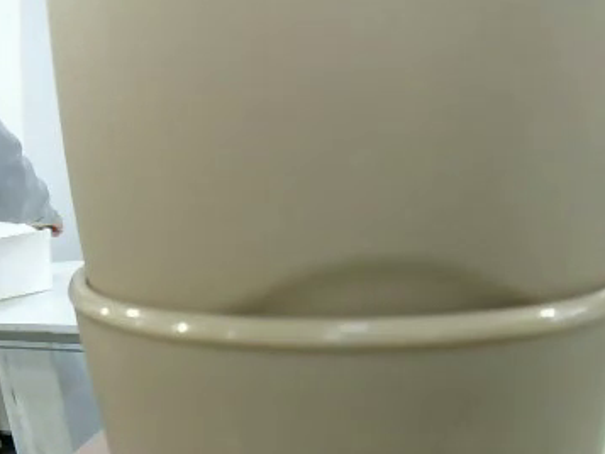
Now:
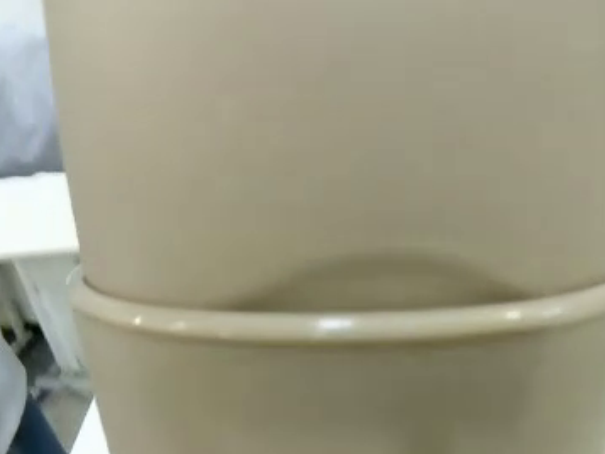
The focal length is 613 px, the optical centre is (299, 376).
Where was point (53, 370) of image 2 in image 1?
out of view
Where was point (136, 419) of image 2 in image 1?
on the gripper
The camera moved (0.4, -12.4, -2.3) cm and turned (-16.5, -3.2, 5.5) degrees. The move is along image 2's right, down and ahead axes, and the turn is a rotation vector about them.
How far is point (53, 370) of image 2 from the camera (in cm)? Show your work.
In image 1: out of view, so can't triangulate
Depth ≈ 248.7 cm
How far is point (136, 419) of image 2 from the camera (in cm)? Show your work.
In image 1: it moves with the camera, so can't triangulate
Depth ≈ 6.9 cm
